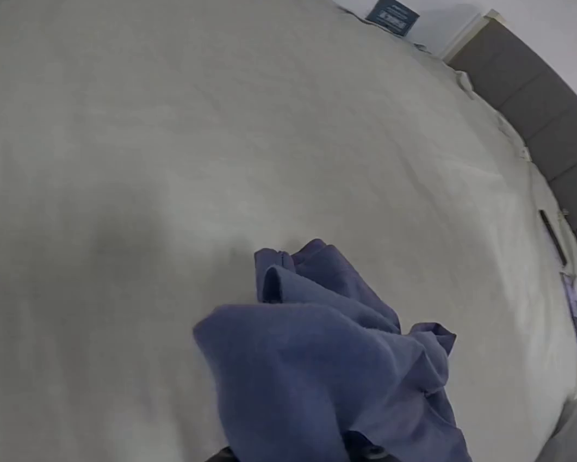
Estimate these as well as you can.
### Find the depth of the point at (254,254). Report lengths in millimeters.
194 mm

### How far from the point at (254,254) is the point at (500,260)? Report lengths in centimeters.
36.7 cm

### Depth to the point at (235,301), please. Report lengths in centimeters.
18.1 cm

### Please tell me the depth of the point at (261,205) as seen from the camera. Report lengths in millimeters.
230 mm

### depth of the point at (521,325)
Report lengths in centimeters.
32.7 cm

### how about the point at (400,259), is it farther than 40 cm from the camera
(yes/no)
no

